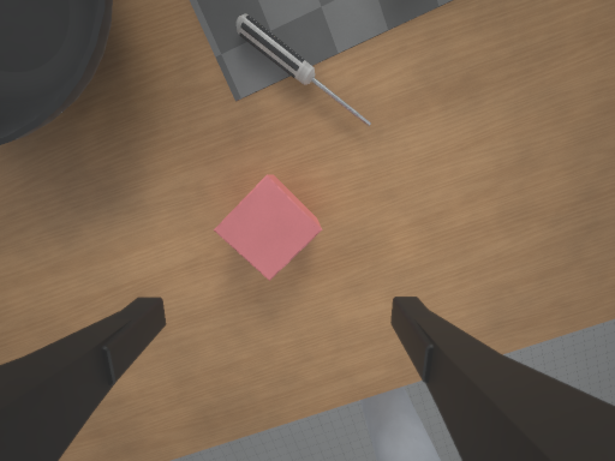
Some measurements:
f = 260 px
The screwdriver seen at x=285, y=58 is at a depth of 16.5 cm.
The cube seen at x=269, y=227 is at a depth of 15.4 cm.
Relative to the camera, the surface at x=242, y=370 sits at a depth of 22.4 cm.
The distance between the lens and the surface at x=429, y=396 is 116.5 cm.
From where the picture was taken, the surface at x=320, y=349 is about 22.3 cm away.
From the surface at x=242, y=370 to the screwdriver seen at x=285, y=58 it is 23.7 cm.
